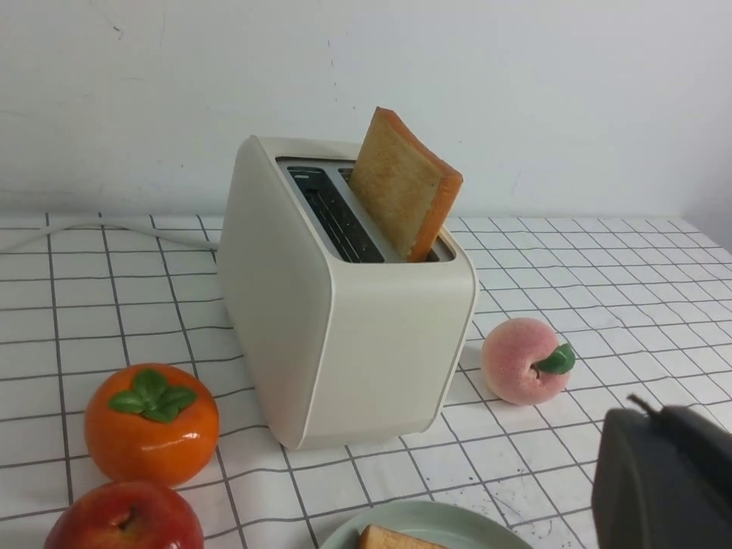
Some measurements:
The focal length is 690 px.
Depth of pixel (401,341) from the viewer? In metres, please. 0.44
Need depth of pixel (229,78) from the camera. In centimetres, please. 68
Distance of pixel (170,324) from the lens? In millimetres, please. 583
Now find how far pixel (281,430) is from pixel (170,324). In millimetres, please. 173
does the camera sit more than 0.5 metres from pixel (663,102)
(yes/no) yes
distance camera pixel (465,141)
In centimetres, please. 84
